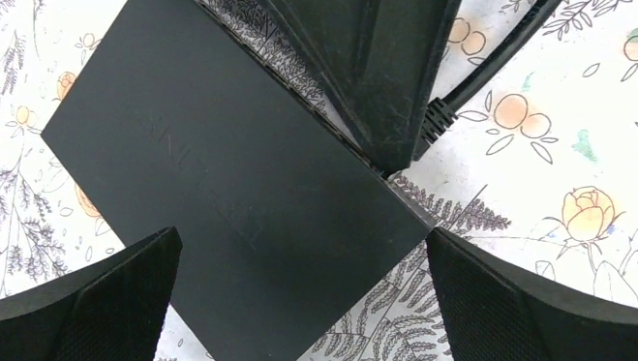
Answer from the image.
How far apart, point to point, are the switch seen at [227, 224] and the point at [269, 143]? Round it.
~4 cm
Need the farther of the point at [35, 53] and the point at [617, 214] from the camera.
the point at [35, 53]
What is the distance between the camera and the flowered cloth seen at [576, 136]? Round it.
~15 cm
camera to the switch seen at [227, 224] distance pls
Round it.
~16 cm
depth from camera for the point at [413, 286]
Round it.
~17 cm
